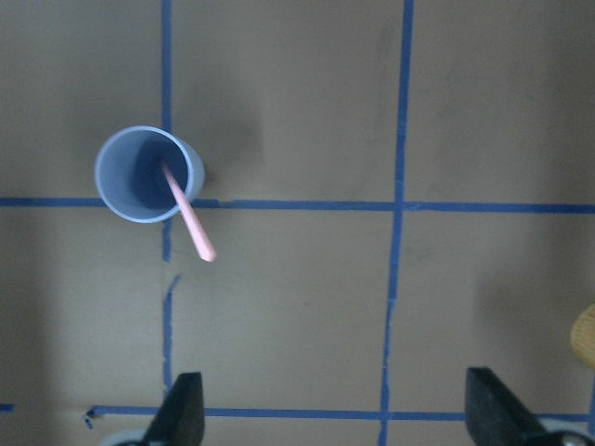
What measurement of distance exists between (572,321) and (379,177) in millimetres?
267

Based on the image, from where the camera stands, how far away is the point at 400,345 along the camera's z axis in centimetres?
48.0

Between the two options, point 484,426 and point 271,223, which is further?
point 271,223

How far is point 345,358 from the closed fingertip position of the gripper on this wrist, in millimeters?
339

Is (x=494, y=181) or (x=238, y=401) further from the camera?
(x=238, y=401)

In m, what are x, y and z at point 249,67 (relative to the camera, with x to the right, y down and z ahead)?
(-0.050, -0.161, 0.443)

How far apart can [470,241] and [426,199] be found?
6.7cm

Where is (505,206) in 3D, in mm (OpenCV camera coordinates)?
(219, -19, 457)

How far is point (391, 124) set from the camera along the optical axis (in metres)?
0.45

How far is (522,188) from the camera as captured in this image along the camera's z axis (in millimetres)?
454

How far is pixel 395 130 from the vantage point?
0.45 metres

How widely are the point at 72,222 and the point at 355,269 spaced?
31.3 cm

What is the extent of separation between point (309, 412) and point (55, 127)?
0.42m

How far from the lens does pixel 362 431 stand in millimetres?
495

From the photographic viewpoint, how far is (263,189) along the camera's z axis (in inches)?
18.08

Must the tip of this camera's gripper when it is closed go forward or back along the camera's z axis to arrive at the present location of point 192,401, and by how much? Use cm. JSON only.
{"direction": "back", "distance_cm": 2.8}

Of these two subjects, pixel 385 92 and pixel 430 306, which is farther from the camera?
pixel 430 306

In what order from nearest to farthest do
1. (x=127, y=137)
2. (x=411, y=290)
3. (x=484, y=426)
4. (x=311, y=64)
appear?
(x=484, y=426) < (x=127, y=137) < (x=311, y=64) < (x=411, y=290)

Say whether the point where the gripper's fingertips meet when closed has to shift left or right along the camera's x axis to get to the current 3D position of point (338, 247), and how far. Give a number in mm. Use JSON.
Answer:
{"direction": "right", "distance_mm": 31}

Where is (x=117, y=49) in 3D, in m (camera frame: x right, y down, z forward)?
(-0.186, -0.180, 0.442)

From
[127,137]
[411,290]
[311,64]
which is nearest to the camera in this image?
[127,137]

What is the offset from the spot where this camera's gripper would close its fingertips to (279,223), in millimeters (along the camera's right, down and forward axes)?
(-33, -59, 303)

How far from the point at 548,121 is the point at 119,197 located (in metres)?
0.43

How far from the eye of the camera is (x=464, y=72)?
440 millimetres

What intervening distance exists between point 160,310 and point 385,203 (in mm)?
274

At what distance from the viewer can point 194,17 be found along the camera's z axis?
1.432ft

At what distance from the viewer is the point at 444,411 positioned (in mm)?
491
